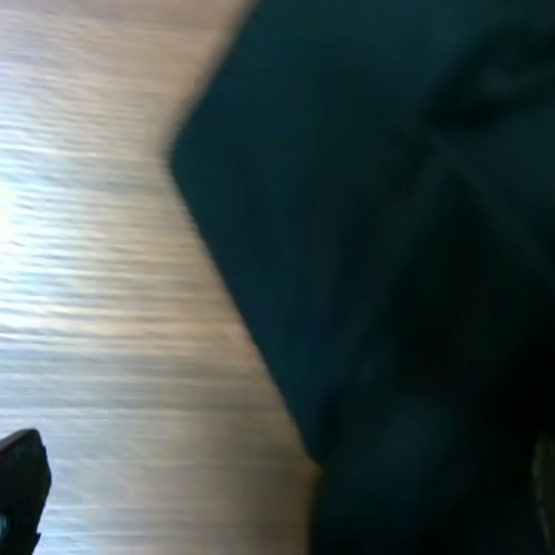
- How far is the black garment near (524,232) in front of your fingers, counting only the direction they point (inches)? Return JSON.
- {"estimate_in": 3.6}
- Up or down in my own frame, to aim at the black garment near (524,232)? Return JSON.
- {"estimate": "up"}
- Measure the sideways offset of the black garment near (524,232) from the jaws. (in inches) Return JSON. Positive means right.
- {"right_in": 3.2}
